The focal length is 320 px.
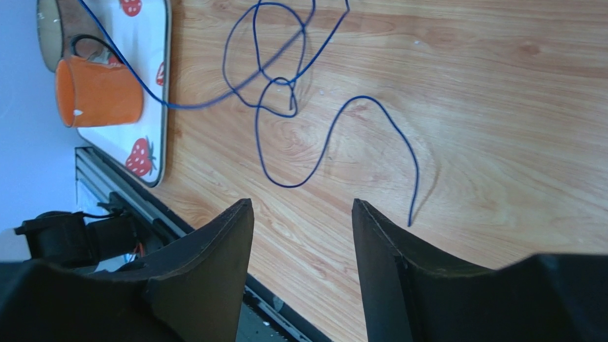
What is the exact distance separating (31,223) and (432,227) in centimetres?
47.3

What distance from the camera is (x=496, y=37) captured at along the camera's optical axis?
17.9cm

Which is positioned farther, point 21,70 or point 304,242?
point 21,70

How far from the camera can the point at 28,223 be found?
1.300 feet

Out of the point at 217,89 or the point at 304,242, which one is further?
the point at 217,89

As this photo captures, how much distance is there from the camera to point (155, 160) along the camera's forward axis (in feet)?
1.486

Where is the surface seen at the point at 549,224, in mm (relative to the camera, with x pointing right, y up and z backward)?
(136, -29, -174)

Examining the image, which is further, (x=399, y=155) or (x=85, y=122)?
(x=85, y=122)

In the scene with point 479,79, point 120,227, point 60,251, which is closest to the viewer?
point 479,79

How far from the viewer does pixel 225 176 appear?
35.7 centimetres

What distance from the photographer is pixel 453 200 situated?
20.5cm

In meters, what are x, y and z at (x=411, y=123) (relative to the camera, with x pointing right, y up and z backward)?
(0.074, 0.032, -0.216)

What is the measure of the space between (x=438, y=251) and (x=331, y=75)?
0.636ft

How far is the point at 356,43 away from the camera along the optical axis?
0.768 feet

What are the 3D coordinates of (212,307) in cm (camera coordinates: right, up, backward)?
(-2.5, -3.8, -8.6)

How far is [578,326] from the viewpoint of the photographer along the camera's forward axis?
30mm

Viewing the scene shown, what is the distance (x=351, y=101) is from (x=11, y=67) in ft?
2.179

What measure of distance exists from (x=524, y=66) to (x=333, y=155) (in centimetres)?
13.8

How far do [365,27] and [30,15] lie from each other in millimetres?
650

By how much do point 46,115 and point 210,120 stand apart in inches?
19.43

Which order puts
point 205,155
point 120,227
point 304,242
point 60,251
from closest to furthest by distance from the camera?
point 304,242 < point 205,155 < point 60,251 < point 120,227

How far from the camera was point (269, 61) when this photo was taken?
292 mm

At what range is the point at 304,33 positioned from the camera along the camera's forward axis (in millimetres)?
263
